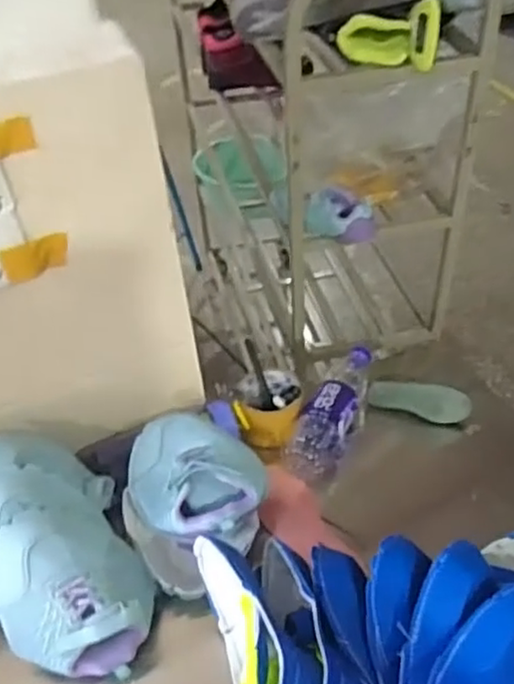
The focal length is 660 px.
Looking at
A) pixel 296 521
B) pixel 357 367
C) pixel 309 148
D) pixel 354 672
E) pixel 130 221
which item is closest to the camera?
pixel 354 672

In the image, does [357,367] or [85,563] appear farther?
[357,367]

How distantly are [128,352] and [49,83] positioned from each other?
0.31 meters

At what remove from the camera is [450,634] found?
0.50 metres

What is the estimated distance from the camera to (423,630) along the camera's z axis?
51.1 cm

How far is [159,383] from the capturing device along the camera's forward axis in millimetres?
851

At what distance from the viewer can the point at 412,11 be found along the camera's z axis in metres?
1.00

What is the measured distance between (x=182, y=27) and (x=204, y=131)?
0.825 ft

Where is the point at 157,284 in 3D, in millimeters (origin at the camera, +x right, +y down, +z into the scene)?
(-106, -54, 758)

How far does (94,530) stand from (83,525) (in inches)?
0.51

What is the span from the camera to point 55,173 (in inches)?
25.37

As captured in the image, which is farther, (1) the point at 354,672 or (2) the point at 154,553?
(2) the point at 154,553

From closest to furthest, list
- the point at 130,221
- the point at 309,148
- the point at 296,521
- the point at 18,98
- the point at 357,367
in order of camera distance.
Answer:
the point at 18,98, the point at 130,221, the point at 296,521, the point at 357,367, the point at 309,148

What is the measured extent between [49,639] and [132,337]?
13.86 inches

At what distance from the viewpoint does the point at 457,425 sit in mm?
884

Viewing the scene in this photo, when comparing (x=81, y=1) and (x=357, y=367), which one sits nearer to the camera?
(x=81, y=1)

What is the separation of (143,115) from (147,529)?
1.353ft

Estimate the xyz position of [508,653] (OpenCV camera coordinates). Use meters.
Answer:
(0.208, 0.256, 0.492)

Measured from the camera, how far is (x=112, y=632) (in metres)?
0.63

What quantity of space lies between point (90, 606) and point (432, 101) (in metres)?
1.05

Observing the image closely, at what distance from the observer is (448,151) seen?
50.65 inches

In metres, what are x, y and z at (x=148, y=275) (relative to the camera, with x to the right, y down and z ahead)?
(-0.114, -0.061, 0.751)

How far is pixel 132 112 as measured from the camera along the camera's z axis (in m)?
0.65
